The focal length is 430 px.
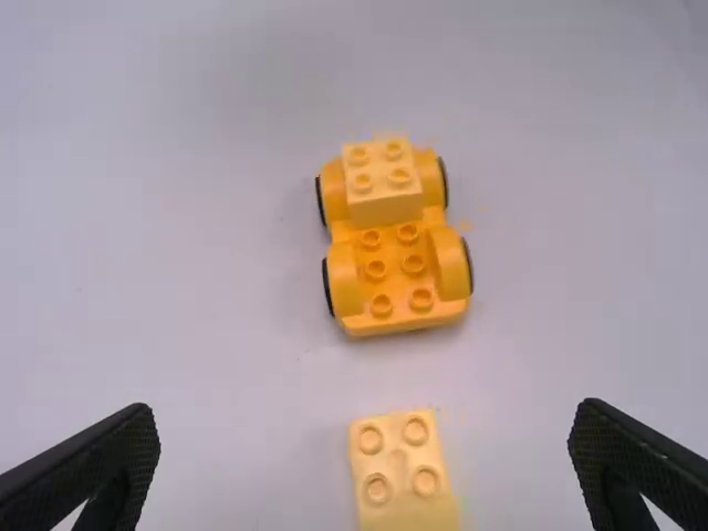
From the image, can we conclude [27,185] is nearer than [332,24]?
Yes

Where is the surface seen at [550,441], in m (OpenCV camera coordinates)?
(0.070, 0.064, 0.160)

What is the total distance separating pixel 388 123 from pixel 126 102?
18.2cm

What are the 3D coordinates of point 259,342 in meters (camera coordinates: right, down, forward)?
(-0.046, 0.032, 0.192)

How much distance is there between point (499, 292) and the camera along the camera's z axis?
0.192 metres

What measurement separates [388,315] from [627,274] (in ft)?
0.363

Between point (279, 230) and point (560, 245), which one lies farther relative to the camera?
point (279, 230)

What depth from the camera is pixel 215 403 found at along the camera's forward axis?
180 millimetres

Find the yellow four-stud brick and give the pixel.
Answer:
(403, 508)

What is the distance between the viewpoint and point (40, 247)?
0.233 metres

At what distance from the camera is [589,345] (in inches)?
6.95

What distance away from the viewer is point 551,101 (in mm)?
250

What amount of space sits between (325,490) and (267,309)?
0.081 m

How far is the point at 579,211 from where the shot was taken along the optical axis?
21.0 cm

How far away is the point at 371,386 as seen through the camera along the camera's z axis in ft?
0.581

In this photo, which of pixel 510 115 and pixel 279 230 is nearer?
pixel 279 230

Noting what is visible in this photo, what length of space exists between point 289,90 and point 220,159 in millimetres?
68

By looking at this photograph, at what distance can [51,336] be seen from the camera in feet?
0.669

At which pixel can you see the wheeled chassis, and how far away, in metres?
(395, 253), 0.182 metres
